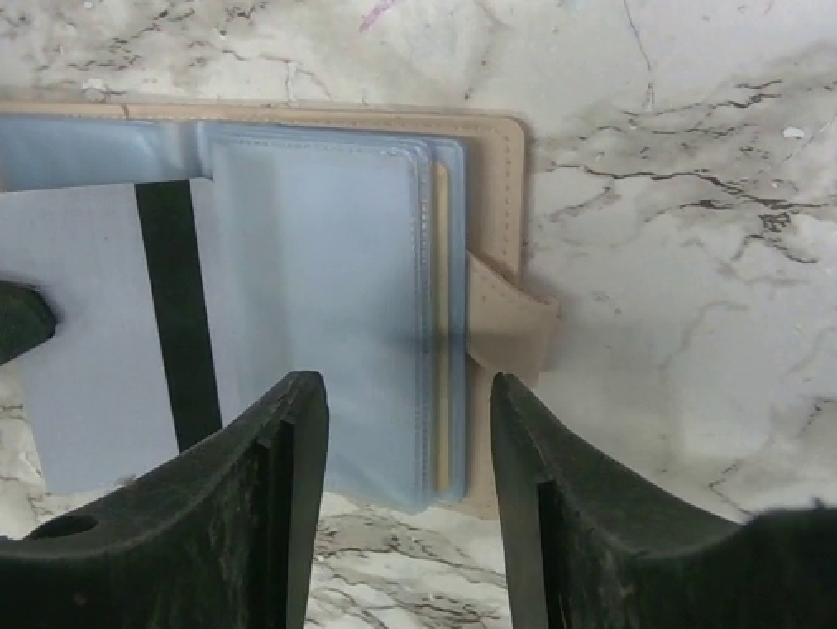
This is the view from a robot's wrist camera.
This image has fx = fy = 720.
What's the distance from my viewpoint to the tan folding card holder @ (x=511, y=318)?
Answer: The camera's distance to the tan folding card holder comes out to 171mm.
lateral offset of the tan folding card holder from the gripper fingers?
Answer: Laterally, the tan folding card holder lies away from the gripper tips by 25mm right.
